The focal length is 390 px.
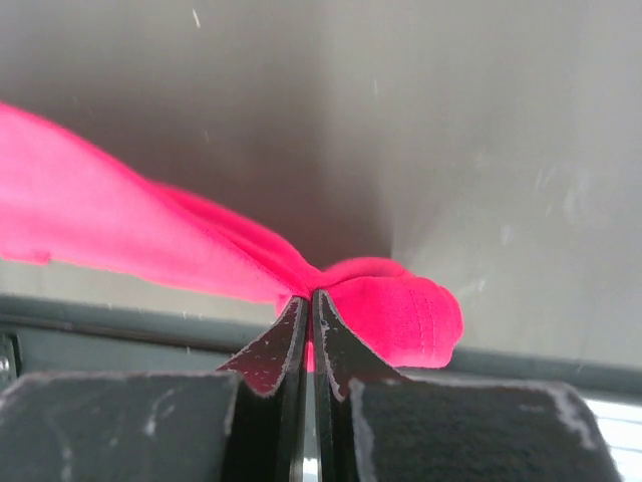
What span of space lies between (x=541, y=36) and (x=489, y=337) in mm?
271

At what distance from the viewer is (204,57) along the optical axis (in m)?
0.375

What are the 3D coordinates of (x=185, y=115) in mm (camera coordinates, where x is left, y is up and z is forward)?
(135, 128, 390)

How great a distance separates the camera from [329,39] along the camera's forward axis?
35.2 cm

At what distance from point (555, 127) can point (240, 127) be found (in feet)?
0.932

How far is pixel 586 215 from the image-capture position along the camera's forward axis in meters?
0.344

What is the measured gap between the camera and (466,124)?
0.346 meters

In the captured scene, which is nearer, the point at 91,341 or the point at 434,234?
the point at 434,234

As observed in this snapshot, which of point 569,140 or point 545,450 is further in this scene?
point 569,140

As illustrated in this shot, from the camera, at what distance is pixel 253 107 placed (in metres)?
0.376

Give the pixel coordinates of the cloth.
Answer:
(391, 306)

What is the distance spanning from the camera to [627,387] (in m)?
0.369

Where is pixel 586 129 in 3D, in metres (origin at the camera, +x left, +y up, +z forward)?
(-0.226, 0.098, 0.330)

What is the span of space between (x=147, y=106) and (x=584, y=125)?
0.406m

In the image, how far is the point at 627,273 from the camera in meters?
0.348

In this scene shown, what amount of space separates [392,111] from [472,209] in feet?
0.378

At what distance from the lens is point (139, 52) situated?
38.5cm
